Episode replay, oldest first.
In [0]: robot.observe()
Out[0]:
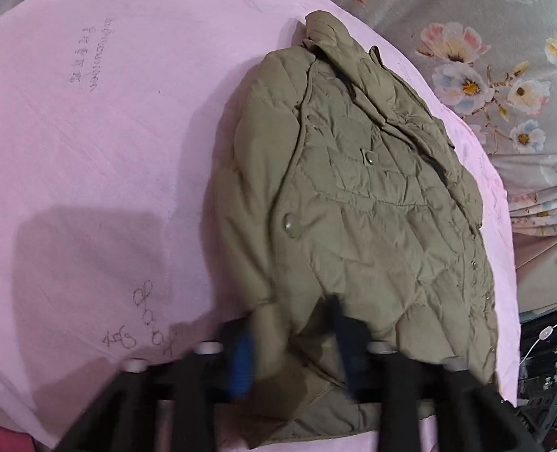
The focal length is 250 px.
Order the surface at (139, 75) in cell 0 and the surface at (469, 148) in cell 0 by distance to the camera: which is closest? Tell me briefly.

It's the surface at (139, 75) in cell 0.

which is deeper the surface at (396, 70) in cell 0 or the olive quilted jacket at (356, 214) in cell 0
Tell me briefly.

The surface at (396, 70) in cell 0 lies farther out.

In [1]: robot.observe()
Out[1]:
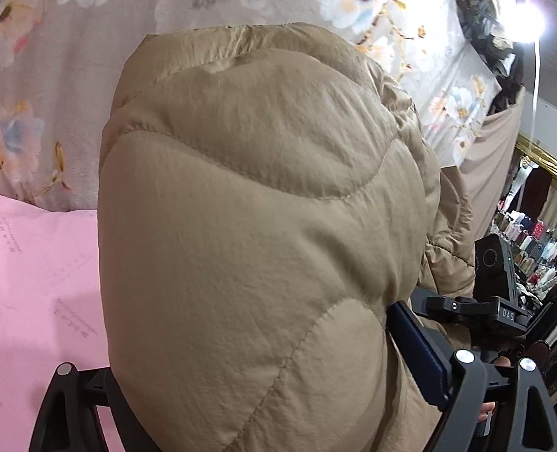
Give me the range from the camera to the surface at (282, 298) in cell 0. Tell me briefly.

11.2 cm from the camera.

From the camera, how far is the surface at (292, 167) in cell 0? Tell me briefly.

14.2 cm or so.

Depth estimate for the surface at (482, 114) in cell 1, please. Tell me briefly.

83.2 cm, roughly.

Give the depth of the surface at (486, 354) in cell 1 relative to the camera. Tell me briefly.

Approximately 15.4 cm.

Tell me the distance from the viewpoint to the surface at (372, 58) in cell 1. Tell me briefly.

55.0 cm or so.

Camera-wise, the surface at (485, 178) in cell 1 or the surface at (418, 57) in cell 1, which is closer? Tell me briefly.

It looks like the surface at (418, 57) in cell 1 is nearer.

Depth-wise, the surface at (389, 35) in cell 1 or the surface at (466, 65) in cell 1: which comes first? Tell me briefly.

The surface at (389, 35) in cell 1 is the nearer one.

